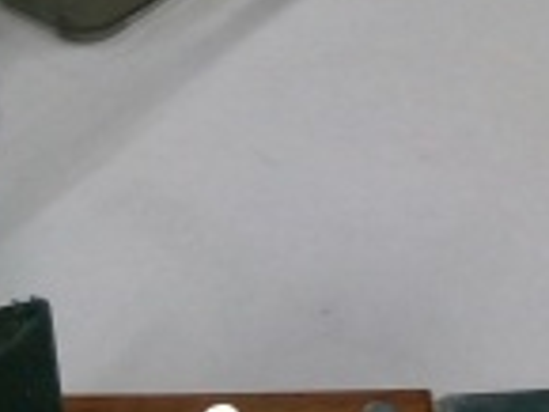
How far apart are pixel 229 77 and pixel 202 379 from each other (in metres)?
0.09

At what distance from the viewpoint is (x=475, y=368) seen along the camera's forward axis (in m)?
0.15

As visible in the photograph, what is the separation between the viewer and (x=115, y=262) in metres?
0.18

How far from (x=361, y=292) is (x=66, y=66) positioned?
10.6 cm

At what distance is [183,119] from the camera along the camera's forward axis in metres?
0.21

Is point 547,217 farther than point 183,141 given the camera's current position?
No

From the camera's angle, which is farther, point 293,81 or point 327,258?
point 293,81

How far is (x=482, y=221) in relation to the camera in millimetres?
181

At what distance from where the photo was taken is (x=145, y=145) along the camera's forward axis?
204 mm

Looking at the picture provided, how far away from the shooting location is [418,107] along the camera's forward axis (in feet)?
0.69

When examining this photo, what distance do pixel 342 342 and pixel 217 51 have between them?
100 millimetres

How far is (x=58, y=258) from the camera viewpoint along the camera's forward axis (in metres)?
0.18

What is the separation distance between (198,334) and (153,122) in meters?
0.07

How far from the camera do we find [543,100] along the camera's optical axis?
209 mm

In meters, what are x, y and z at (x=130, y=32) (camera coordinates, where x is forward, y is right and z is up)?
(0.235, -0.038, 0.047)

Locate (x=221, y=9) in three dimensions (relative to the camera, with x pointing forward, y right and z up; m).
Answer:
(0.241, -0.014, 0.055)

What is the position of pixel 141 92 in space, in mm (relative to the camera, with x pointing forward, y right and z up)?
(218, -32, 28)

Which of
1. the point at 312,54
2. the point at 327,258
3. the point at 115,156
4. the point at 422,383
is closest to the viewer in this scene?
the point at 422,383

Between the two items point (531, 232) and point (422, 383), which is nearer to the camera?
point (422, 383)

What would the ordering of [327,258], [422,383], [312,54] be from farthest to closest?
[312,54] → [327,258] → [422,383]

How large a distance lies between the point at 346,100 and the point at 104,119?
2.36 inches

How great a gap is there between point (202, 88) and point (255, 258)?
0.193 ft

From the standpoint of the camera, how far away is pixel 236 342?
16.3 cm
